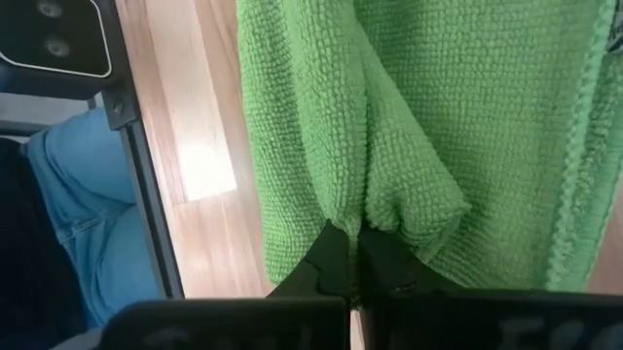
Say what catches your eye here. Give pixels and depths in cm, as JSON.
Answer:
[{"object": "green towel", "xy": [365, 208], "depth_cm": 10.2}]

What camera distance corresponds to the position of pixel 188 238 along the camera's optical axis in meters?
0.151

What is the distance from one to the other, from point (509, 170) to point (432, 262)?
0.128 ft

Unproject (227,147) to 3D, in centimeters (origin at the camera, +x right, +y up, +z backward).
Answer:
(-3.6, 1.2, -13.2)

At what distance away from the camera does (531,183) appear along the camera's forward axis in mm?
99

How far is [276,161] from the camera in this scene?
11.3 centimetres

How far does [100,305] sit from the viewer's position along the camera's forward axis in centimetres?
38.1

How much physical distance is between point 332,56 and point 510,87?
0.183 feet

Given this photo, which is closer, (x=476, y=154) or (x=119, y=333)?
(x=119, y=333)

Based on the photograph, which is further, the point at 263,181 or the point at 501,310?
the point at 263,181

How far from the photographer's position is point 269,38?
0.106 metres

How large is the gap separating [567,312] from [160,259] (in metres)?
0.167

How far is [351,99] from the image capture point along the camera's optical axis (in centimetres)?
9.7

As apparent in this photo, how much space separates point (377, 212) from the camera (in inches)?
3.91

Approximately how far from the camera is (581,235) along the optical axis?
97 mm

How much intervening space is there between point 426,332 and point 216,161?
0.110m

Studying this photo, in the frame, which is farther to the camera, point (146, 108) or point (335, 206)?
point (146, 108)

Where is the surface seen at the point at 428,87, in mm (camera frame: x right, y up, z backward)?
(39, 30, -106)
